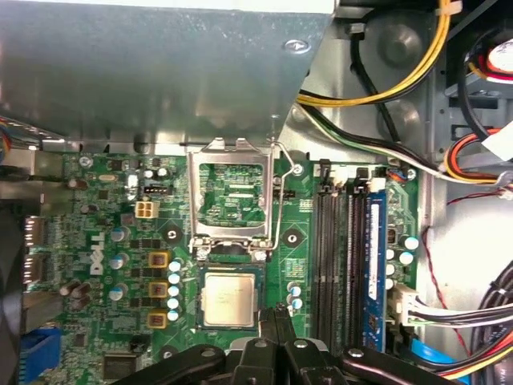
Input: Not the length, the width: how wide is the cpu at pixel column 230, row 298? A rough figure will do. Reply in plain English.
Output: Something like 0.03 m.
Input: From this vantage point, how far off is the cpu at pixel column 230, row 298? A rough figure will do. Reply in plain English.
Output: Roughly 0.19 m from the viewpoint.
